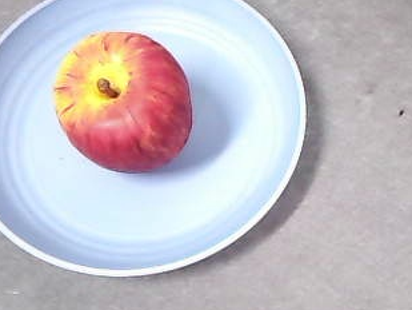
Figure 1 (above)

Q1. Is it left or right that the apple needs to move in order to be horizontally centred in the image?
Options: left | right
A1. right

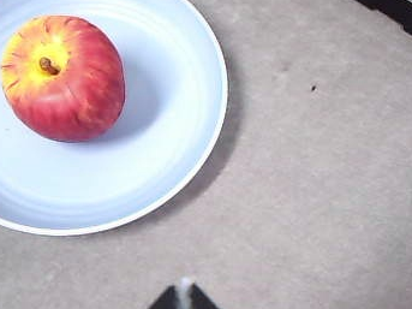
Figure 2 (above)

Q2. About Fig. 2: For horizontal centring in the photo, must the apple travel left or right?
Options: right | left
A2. right

